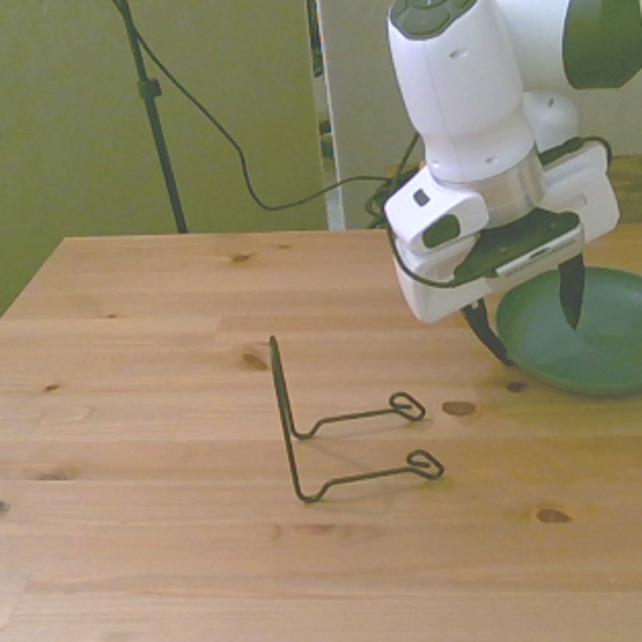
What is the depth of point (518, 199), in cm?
61.7
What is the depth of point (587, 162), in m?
0.659
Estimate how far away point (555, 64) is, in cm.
60.0
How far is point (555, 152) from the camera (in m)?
0.653
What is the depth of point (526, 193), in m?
0.619
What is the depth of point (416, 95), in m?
0.564
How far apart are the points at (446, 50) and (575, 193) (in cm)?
19.2
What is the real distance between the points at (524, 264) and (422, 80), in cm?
20.4
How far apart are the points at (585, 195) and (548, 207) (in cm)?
3.3
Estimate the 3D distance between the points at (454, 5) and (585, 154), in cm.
19.1
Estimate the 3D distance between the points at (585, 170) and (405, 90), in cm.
17.6
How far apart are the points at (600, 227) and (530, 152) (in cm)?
12.3
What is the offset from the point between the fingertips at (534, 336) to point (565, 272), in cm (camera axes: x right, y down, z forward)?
2.1, -6.0, -4.6
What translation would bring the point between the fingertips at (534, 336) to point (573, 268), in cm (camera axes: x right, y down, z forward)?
2.9, -6.4, -4.5
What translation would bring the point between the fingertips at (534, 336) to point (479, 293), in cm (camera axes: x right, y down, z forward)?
-5.8, -4.2, -6.8
